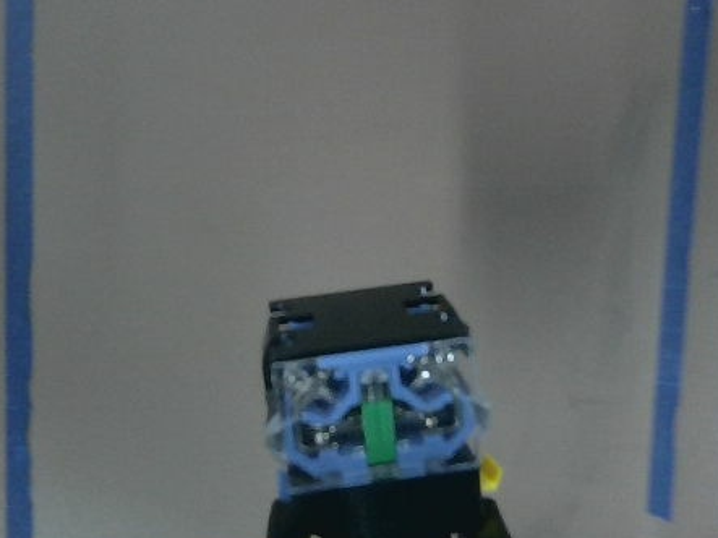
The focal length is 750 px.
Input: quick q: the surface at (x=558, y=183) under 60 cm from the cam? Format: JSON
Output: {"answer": true}
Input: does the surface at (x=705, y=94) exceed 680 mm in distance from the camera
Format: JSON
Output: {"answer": false}
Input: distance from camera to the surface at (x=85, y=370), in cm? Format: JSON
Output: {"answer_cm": 27.3}
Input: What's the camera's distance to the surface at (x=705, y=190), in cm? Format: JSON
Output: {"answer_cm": 28.5}
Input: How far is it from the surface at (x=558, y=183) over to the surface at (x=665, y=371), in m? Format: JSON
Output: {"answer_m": 0.083}
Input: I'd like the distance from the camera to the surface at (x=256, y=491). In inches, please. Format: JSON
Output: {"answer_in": 11.1}
